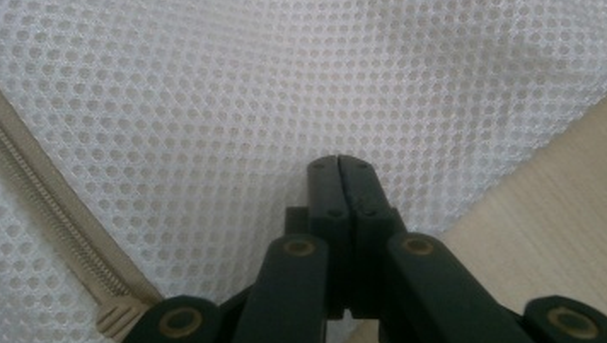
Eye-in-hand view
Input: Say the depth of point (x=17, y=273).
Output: The depth is 9.6 cm.
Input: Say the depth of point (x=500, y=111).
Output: The depth is 11.4 cm.
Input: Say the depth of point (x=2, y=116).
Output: The depth is 10.1 cm.
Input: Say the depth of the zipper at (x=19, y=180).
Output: The depth is 9.9 cm.
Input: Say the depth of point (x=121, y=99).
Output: The depth is 10.9 cm.
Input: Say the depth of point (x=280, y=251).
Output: The depth is 7.0 cm.
